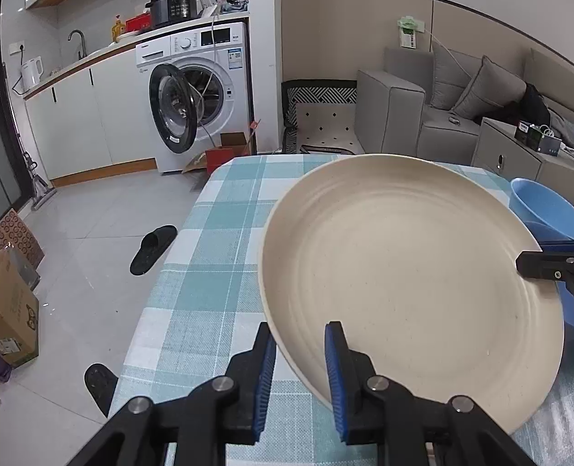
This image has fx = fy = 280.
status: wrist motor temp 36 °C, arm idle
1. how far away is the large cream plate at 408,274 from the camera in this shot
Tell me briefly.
From the viewpoint of this photo, the large cream plate at 408,274 is 15.5 cm away.
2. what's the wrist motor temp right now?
The wrist motor is at 36 °C.
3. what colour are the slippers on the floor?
Black
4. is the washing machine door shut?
No, the washing machine door is open.
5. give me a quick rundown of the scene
A large round dish is held up over a table with a checked cloth, with black gripper fingers at the bottom of the view. Behind it are a kitchen counter with a front-loading washing machine and a grey sofa with cushions. A pair of dark slippers and a cardboard box are on the tiled floor to the left.
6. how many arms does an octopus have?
Eight
